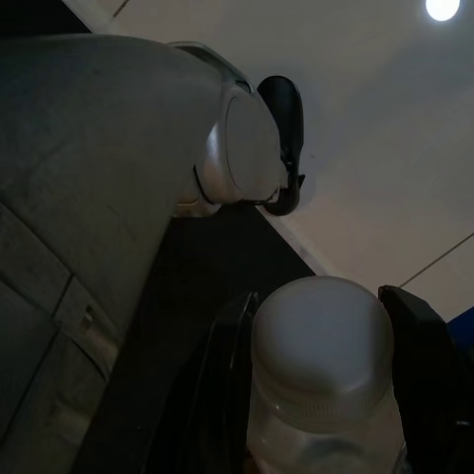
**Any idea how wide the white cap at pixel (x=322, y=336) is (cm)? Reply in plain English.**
The true width of the white cap at pixel (x=322, y=336) is 3.3 cm.

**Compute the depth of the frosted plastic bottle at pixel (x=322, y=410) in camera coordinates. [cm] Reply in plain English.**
The frosted plastic bottle at pixel (x=322, y=410) has a depth from the camera of 8.9 cm.

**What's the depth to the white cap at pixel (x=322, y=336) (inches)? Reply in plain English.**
The white cap at pixel (x=322, y=336) is at a depth of 3.7 in.

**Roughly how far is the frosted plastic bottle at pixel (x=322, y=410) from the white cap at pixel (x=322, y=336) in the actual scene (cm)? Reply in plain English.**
From the frosted plastic bottle at pixel (x=322, y=410) to the white cap at pixel (x=322, y=336) it is 1.6 cm.

